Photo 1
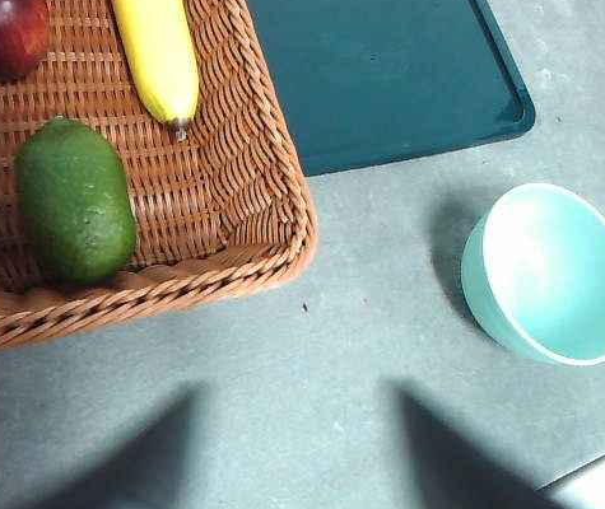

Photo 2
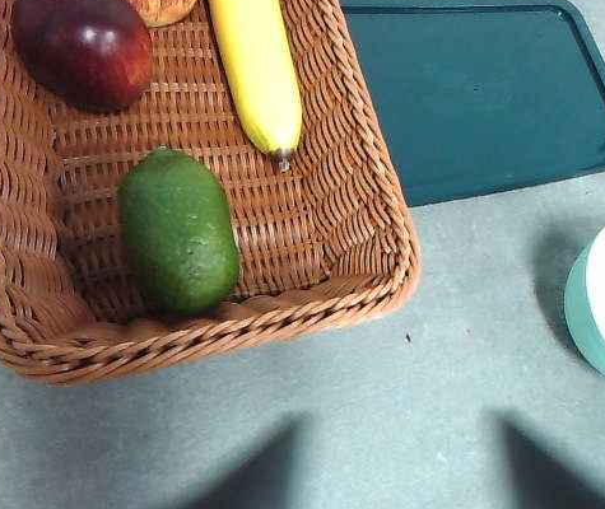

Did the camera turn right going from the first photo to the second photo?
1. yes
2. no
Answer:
2
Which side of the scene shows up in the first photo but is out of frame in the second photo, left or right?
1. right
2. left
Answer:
1
